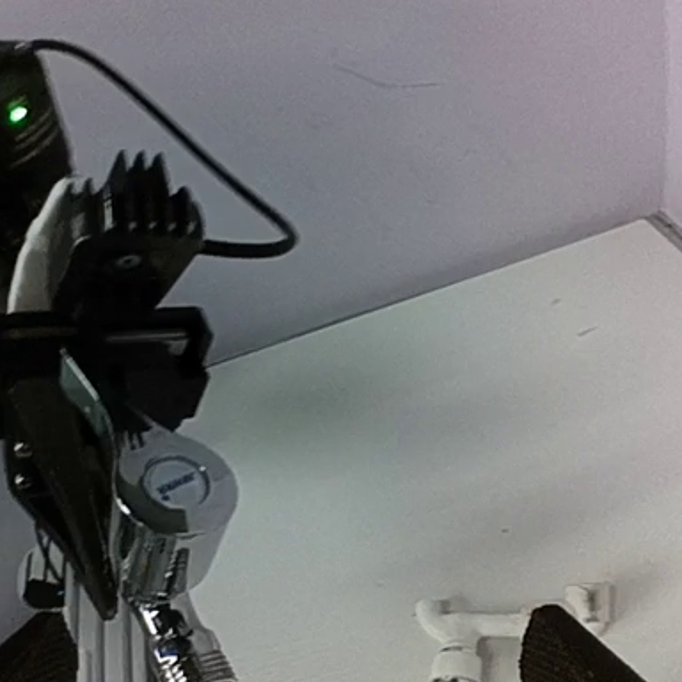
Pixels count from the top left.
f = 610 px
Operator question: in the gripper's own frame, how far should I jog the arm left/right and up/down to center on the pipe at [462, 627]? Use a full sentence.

Aligning the claw with the pipe at [462, 627] in the tool frame takes 0.123 m right and 0.300 m down.

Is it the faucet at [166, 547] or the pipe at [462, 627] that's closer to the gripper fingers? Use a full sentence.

Comparing distances from the fingertips to the faucet at [166, 547] and to the pipe at [462, 627], the shorter one belongs to the faucet.

